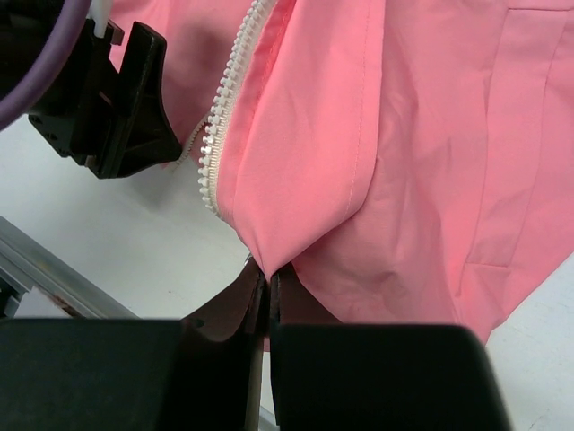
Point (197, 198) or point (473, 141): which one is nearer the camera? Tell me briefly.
point (473, 141)
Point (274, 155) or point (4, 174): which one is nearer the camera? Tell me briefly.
point (274, 155)
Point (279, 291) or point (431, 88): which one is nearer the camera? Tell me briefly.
point (279, 291)
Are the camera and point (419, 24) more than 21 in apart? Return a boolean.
false
